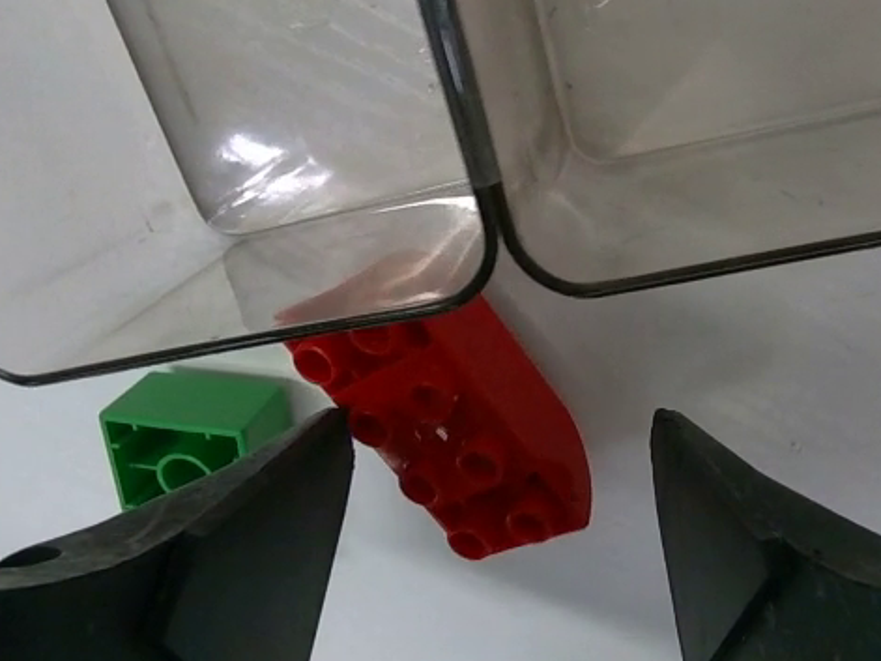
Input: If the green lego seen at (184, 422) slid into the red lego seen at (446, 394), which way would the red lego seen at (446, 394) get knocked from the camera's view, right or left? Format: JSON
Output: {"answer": "right"}
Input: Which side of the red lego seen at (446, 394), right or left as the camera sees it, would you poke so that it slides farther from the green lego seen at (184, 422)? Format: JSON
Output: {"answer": "left"}
